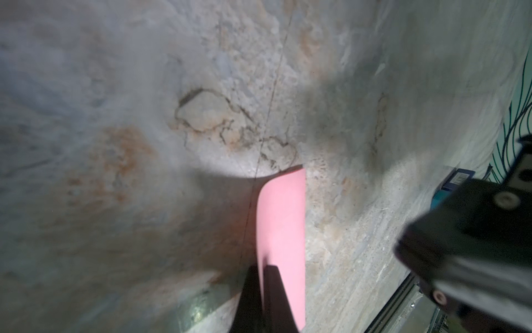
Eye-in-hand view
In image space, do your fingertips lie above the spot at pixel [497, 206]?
no
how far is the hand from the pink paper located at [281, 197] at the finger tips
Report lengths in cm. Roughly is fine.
roughly 4 cm
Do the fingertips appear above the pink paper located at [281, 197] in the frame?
no
